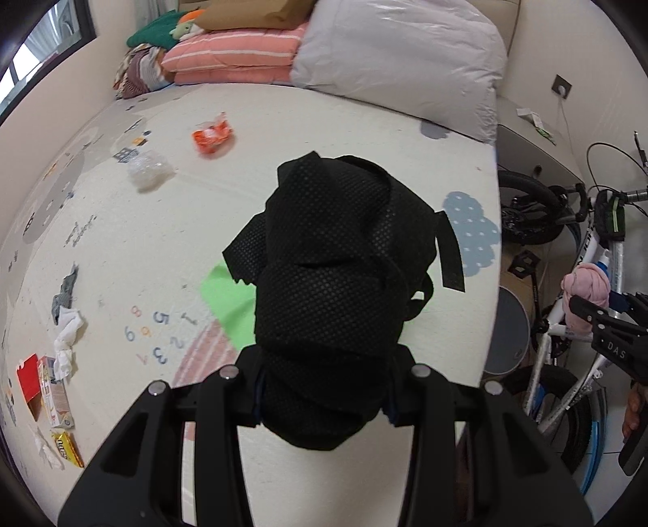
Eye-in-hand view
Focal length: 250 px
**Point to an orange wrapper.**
<213, 138>

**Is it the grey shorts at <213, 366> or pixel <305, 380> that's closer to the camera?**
Grey shorts not visible.

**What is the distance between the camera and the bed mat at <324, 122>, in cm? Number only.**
44.7

